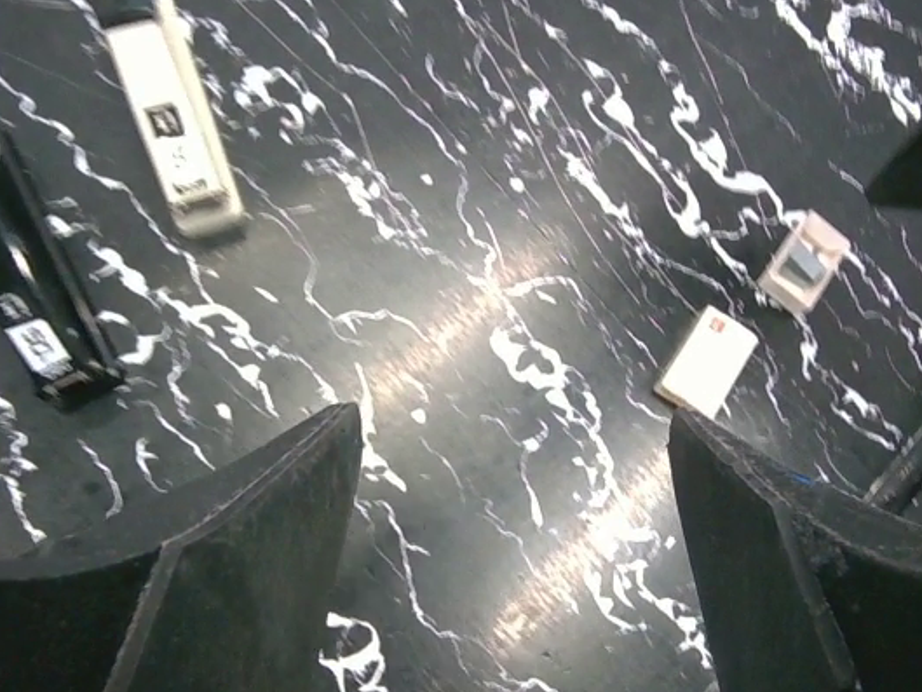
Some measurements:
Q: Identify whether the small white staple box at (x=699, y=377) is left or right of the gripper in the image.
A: right
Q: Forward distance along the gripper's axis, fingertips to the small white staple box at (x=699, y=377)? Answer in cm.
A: 12.9 centimeters
